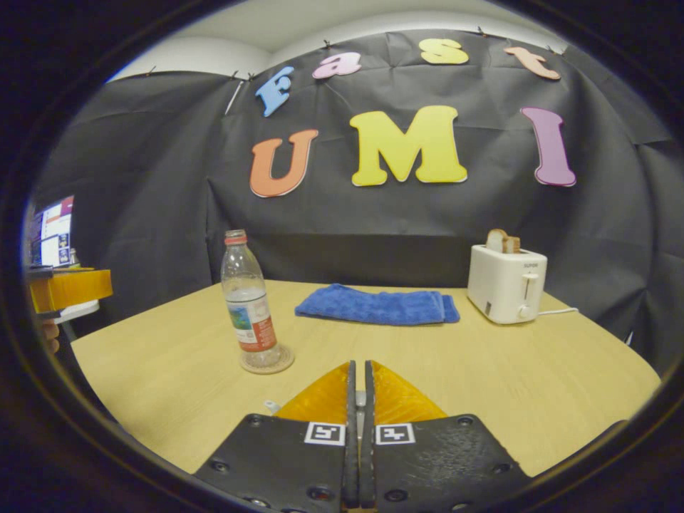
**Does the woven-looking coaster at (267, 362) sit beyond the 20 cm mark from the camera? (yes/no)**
yes

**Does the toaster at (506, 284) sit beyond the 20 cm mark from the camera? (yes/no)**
yes

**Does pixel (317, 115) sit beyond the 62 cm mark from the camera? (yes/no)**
yes

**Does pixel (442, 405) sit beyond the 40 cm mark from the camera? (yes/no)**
no

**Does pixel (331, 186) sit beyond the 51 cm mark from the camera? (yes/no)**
yes

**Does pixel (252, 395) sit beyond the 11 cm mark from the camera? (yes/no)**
yes

